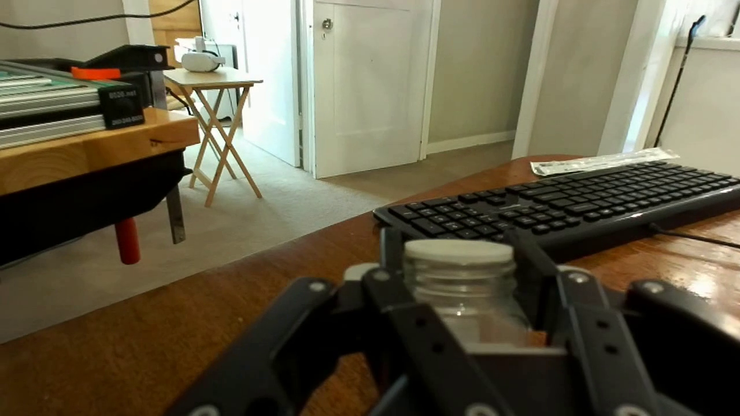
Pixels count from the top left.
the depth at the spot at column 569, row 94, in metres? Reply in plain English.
The distance between the lens and the spot at column 569, row 94 is 2.166 metres.
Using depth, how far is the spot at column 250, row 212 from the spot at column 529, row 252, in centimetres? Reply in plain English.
distance from the spot at column 250, row 212 to the spot at column 529, row 252 is roughly 229.0 centimetres
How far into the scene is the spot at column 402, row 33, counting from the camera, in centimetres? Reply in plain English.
Relative to the camera, the spot at column 402, row 33 sits at a depth of 285.4 centimetres.
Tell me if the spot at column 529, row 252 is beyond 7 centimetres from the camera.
yes
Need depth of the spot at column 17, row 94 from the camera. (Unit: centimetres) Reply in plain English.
From where the picture was taken, the spot at column 17, row 94 is about 34.6 centimetres away.
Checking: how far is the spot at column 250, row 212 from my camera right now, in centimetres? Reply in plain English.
The spot at column 250, row 212 has a depth from the camera of 231.6 centimetres.
